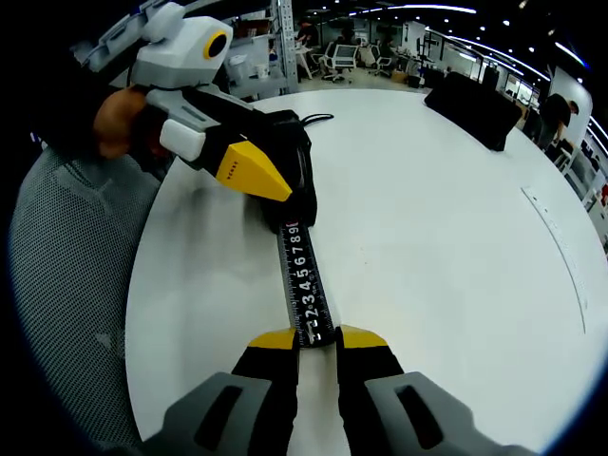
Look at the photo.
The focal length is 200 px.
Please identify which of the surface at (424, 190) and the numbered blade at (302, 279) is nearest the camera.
the numbered blade at (302, 279)

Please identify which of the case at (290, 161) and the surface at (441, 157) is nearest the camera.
the case at (290, 161)

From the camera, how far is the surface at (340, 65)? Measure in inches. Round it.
104 in

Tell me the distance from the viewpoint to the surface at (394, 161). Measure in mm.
229 mm

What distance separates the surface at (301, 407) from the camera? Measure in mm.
94 mm

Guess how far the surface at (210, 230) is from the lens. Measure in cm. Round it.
18 cm

